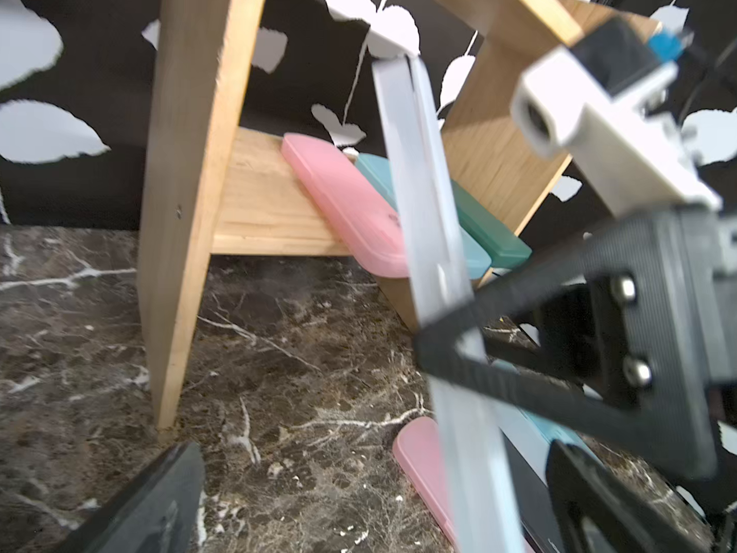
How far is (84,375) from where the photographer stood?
1.134ft

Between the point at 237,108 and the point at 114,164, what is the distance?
401mm

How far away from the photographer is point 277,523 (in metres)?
0.320

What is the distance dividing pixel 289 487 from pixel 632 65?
0.387 meters

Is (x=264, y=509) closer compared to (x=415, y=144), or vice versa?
(x=415, y=144)

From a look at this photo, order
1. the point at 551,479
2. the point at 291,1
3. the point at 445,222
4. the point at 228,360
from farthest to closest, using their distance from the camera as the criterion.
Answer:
1. the point at 291,1
2. the point at 228,360
3. the point at 445,222
4. the point at 551,479

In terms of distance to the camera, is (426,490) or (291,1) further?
(291,1)

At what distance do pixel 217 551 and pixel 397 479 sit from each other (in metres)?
0.188

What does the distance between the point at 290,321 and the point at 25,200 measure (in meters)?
0.361

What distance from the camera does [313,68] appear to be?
0.526m

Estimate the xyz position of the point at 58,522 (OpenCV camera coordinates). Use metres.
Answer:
(-0.226, 0.168, 0.266)

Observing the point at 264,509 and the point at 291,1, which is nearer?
the point at 264,509

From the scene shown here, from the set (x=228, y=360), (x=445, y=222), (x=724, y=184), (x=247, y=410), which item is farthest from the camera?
(x=724, y=184)

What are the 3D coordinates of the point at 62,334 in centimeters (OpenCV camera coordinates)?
(-31.1, 5.5, 36.5)

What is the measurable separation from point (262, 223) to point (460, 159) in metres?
0.359

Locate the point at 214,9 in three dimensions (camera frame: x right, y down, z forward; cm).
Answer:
(-7.9, -12.9, 17.6)

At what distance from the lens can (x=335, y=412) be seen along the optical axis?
16.90 inches

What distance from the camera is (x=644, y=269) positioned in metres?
0.096

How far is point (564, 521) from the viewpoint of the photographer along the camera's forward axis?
91mm

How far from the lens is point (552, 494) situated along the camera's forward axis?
9.6 cm

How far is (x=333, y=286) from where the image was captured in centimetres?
60.6

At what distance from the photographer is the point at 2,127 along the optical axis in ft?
1.309

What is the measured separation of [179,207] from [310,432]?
26.5 cm
